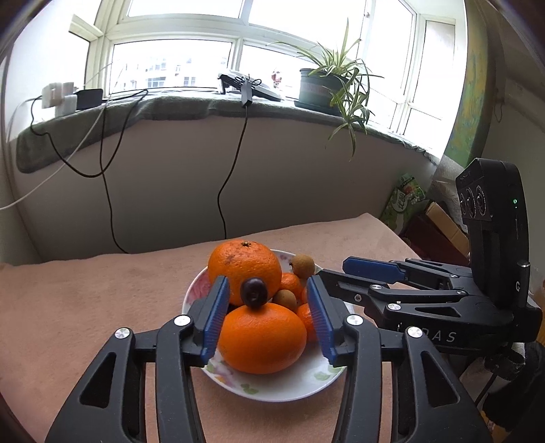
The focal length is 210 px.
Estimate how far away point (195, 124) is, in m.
0.320
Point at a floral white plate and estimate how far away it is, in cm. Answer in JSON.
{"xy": [311, 372], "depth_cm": 15.7}
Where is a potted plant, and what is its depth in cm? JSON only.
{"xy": [336, 88], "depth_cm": 39.8}
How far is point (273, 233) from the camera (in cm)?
35.1
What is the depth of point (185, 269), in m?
0.257
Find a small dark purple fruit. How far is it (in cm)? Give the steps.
Location: (254, 294)
Edge pixels: (241, 297), (267, 288)
Apparent span = √((267 − 241)² + (297 − 288)²) = 28 px
Actual span ≈ 2.1 cm
Depth = focal length × actual span ÷ apparent span = 210 × 2.1 ÷ 28 = 15.8 cm
